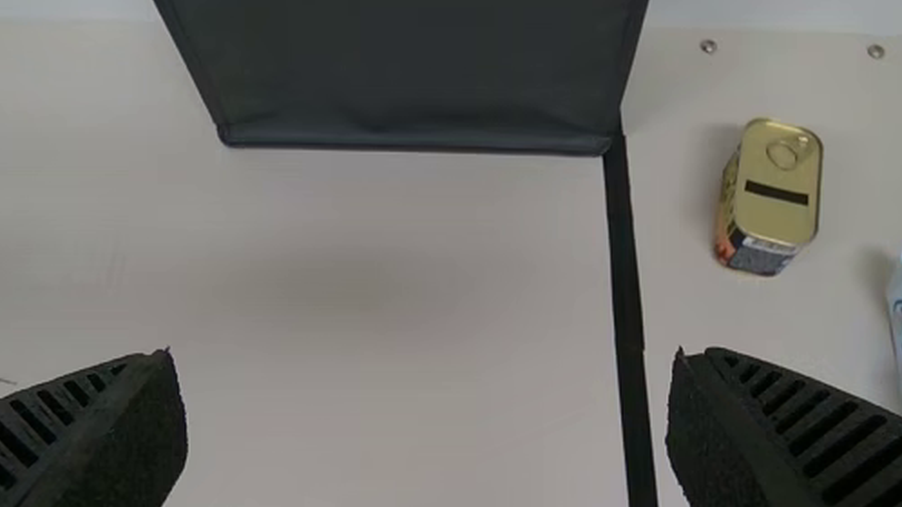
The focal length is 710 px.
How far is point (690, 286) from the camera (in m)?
0.493
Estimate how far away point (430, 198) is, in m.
0.519
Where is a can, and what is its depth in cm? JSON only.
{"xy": [772, 180], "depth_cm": 47.5}
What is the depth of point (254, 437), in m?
0.443
